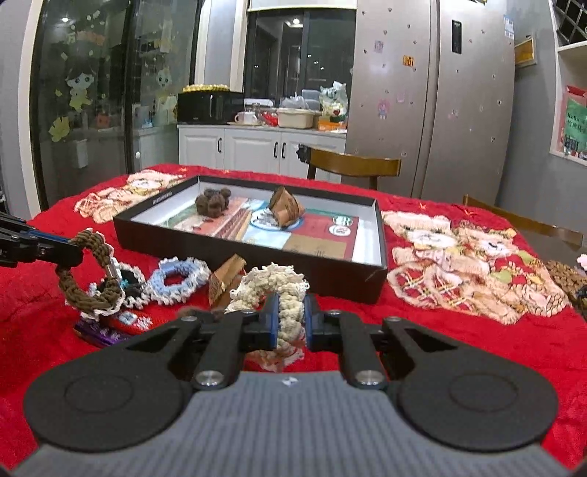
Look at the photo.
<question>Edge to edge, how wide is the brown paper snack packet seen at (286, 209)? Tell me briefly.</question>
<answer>About 4.9 centimetres across.</answer>
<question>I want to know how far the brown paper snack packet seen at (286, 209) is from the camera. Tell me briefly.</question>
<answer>Around 37.3 centimetres.</answer>
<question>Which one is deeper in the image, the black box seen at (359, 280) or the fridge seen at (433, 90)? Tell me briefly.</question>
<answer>The fridge is more distant.</answer>
